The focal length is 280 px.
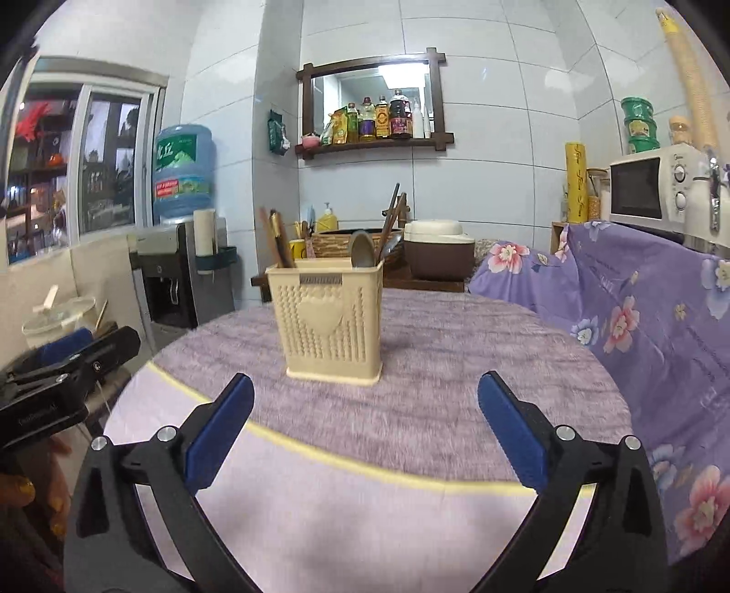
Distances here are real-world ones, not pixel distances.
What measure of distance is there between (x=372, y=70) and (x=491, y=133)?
67.3 centimetres

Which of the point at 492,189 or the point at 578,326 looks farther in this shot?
the point at 492,189

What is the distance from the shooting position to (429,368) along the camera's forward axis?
38.1 centimetres

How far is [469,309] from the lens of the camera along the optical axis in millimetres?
586

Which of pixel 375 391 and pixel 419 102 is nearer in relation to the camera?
pixel 375 391

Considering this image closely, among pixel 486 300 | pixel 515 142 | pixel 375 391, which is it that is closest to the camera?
pixel 375 391

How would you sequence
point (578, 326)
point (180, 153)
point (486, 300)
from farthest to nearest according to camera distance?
point (180, 153) → point (578, 326) → point (486, 300)

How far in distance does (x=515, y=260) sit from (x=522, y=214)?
53.3 centimetres

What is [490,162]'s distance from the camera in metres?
1.108

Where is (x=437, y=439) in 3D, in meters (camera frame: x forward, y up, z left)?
(0.251, -0.147, -0.073)

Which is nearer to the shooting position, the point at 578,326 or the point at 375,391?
the point at 375,391

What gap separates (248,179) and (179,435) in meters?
1.135

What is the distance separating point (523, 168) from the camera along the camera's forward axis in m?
1.073

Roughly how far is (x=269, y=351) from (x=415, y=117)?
114.0cm

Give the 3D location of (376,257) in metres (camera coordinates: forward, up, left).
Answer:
(0.354, 0.047, -0.013)

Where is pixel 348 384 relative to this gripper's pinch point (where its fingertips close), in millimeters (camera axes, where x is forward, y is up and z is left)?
(227, -82, 24)

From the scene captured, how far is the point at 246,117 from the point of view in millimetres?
915

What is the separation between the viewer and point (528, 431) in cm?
6.8

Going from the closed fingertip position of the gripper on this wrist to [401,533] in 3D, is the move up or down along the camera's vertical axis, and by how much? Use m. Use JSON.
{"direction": "down", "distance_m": 0.142}

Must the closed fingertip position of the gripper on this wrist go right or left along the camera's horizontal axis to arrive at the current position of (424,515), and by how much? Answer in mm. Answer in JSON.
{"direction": "right", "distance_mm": 44}

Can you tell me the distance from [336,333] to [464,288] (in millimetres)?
619

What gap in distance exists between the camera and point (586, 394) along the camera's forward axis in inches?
10.43

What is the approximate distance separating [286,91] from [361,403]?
143.7 centimetres

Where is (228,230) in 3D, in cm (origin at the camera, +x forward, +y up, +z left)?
(107.6, 27.1, 58.7)

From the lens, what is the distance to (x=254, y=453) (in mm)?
233

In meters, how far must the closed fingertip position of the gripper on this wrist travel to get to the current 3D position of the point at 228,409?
0.067

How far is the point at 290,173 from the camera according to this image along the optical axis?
1.261 m
